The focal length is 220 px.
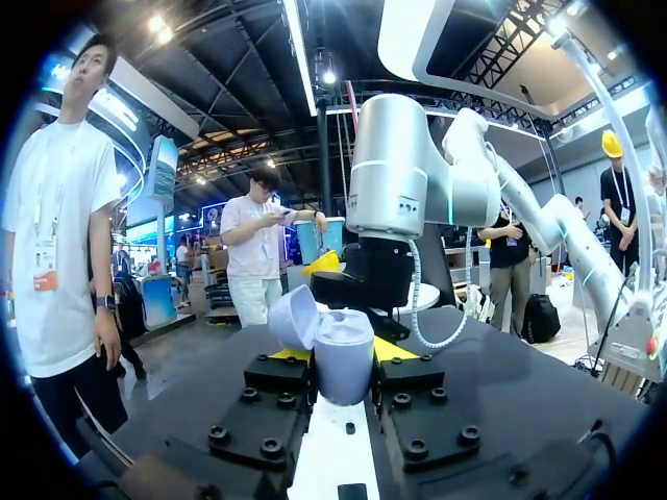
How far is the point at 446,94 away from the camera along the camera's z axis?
9.042 feet

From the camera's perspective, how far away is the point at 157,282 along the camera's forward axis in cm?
221.7

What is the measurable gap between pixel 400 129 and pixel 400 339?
231 mm

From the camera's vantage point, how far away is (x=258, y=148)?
5208 mm

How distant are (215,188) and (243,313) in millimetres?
6145

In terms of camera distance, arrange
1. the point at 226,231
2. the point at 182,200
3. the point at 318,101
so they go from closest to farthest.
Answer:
1. the point at 226,231
2. the point at 318,101
3. the point at 182,200

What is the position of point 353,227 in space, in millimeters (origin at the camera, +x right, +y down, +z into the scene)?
(11, -31, 247)

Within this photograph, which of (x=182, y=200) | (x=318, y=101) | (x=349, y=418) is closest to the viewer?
(x=349, y=418)

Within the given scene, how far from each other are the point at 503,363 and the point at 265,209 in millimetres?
1385

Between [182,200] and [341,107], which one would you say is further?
[182,200]

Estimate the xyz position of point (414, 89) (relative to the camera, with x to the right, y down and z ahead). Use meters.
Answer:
(1.163, -2.740, 2.720)

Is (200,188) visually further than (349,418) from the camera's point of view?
Yes

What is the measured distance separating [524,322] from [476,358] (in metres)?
1.812

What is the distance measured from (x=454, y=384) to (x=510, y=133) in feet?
16.257

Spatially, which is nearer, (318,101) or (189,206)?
(318,101)

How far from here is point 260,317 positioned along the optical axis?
1167 millimetres

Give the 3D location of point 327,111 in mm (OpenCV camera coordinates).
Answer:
(-236, -2116, 2747)

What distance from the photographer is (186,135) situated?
268.2 centimetres

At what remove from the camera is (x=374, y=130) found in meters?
0.227

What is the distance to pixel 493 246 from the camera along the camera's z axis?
1388mm

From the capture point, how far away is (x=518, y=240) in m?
1.239

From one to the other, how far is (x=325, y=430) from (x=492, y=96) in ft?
11.379

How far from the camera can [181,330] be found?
2341 millimetres
